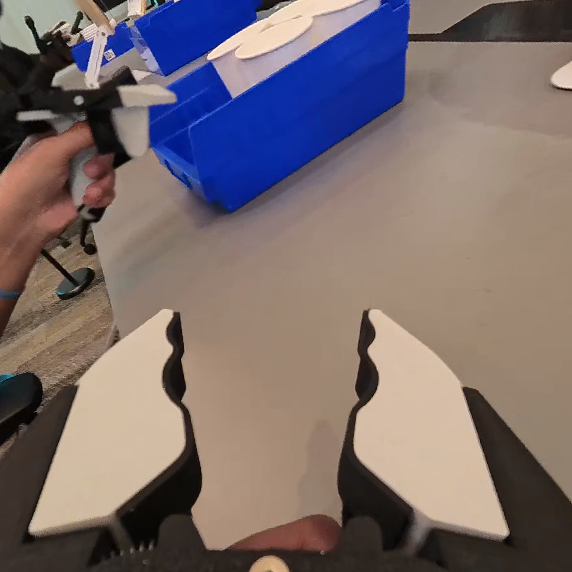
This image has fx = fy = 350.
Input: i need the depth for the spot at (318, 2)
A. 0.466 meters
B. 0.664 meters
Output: A
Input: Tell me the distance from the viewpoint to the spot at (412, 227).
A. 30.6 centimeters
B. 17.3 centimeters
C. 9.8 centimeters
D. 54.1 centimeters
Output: A
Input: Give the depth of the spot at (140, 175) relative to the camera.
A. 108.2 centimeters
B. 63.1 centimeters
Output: B
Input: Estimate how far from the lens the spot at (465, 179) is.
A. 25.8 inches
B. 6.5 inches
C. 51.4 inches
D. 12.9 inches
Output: D
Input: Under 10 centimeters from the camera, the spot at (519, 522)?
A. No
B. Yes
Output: B
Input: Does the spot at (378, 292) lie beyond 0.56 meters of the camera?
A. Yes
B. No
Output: B
